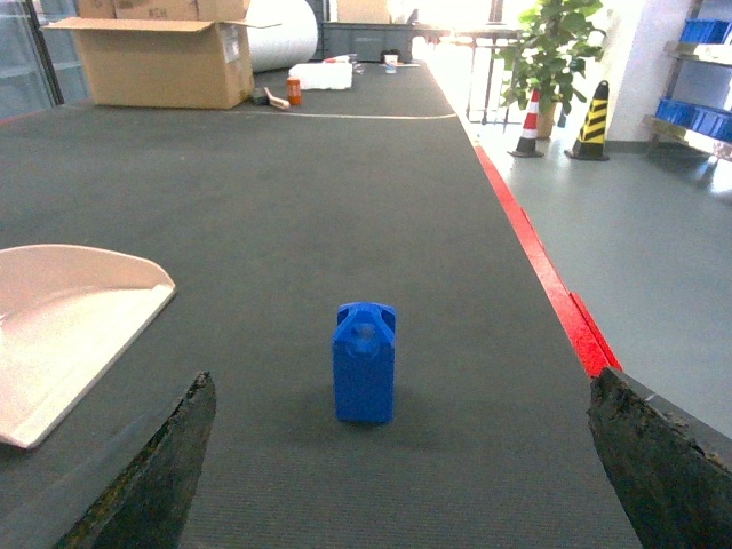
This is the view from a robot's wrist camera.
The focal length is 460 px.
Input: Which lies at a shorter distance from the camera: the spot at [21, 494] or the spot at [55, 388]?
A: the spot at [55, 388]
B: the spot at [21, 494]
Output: B
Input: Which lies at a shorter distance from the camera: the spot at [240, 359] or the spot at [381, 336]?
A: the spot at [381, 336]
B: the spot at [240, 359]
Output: A
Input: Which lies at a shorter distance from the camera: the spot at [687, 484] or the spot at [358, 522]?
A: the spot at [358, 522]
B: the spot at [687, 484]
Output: B
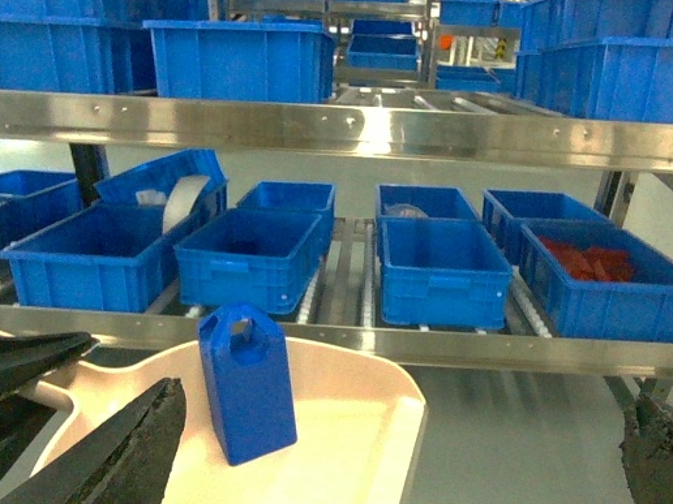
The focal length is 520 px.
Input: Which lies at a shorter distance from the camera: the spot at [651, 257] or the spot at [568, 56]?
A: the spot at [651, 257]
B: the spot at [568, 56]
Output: B
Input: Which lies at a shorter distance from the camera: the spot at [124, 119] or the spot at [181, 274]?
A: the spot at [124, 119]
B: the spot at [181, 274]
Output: A
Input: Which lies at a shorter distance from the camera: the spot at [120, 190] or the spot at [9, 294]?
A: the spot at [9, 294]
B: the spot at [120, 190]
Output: A
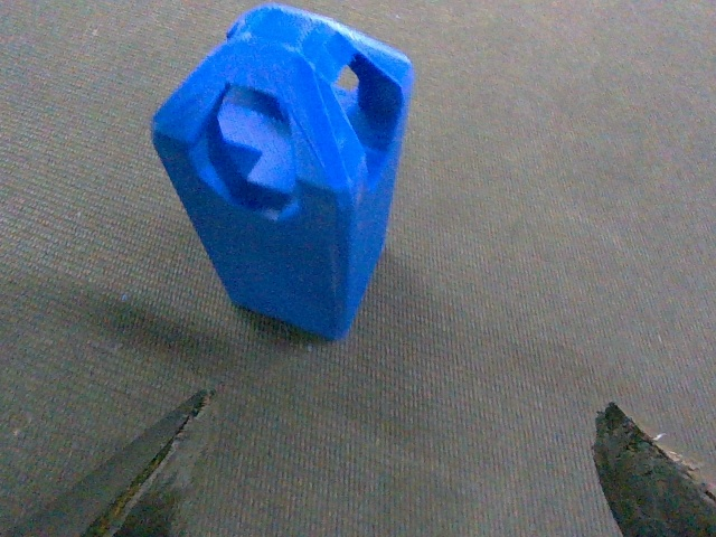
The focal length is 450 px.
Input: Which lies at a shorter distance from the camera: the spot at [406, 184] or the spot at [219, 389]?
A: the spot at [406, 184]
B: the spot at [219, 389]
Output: B
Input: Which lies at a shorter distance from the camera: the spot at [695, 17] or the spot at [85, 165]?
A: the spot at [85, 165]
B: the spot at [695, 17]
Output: A
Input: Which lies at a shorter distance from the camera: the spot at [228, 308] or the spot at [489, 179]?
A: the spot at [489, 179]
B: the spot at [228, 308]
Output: B
